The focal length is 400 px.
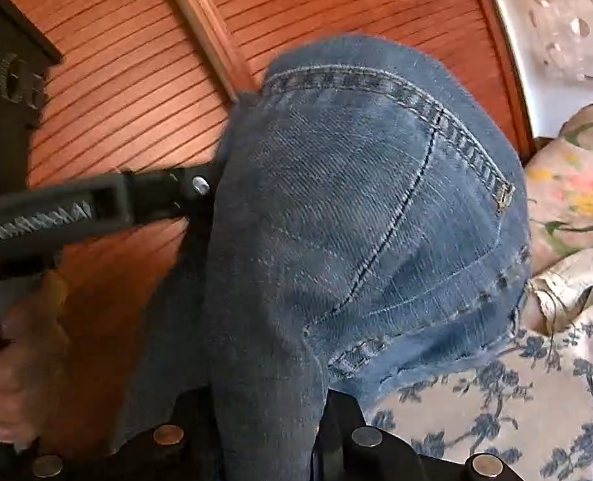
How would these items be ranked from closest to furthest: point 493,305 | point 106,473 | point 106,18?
point 106,473, point 493,305, point 106,18

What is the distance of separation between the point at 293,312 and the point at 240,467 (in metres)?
0.034

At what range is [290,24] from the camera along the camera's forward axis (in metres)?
0.560

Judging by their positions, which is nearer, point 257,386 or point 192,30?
point 257,386

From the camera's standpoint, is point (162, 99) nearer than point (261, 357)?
No

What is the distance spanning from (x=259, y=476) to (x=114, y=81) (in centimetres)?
51.0

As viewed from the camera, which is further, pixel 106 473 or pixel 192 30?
pixel 192 30

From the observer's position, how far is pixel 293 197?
90 mm

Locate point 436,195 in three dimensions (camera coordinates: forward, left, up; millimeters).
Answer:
(97, -34, 11)

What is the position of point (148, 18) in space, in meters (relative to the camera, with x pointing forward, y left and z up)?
(0.464, 0.185, 0.296)

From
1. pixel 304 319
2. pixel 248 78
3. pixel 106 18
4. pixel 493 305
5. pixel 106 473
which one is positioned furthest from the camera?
pixel 248 78

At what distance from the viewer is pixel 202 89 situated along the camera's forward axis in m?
0.518

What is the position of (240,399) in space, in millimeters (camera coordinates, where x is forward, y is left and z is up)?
(79, 11, -32)

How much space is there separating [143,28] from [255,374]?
52.5 cm

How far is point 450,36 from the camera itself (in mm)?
707

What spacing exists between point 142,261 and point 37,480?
1.542 ft

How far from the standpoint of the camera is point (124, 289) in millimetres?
498

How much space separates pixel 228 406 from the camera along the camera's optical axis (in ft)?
0.260

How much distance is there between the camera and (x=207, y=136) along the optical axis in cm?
53.7

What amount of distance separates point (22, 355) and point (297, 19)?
590 millimetres

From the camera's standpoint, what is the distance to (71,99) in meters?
0.437

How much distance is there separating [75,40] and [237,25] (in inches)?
8.70

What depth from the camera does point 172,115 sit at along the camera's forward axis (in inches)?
19.98
